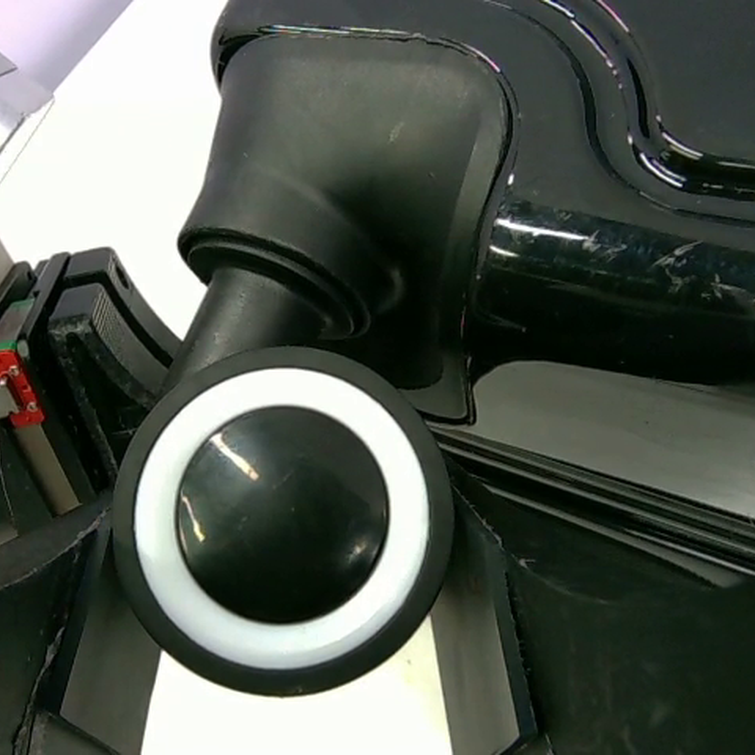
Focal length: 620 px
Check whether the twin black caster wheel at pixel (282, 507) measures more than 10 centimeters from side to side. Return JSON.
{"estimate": false}
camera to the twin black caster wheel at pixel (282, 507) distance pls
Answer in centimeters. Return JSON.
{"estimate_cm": 10.2}
